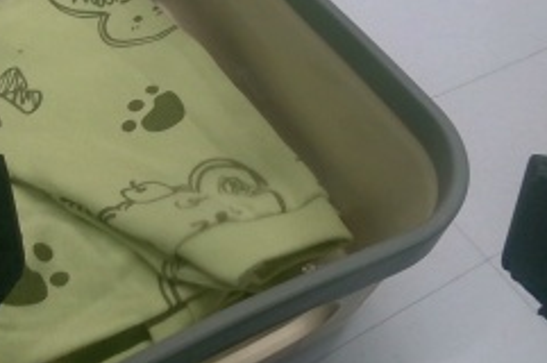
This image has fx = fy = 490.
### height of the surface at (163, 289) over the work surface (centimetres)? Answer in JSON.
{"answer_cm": 4.2}

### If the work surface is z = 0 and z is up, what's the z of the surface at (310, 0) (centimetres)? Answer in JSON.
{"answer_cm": 8.5}

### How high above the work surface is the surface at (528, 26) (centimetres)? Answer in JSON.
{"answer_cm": 0.0}

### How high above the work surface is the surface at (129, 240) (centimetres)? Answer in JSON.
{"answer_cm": 4.5}

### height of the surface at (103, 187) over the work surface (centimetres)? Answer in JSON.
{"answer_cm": 4.0}

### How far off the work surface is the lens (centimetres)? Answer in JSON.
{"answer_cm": 19.6}

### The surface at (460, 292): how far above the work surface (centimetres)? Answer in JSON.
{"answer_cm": 0.0}

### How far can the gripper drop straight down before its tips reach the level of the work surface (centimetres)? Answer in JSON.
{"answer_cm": 10.7}

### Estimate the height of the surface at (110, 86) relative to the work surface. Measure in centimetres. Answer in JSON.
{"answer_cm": 2.9}

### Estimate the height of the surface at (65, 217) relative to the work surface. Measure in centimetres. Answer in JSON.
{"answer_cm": 4.2}

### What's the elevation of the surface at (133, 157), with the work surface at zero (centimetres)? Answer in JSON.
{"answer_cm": 3.0}

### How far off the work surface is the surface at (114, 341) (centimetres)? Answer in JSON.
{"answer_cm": 3.8}

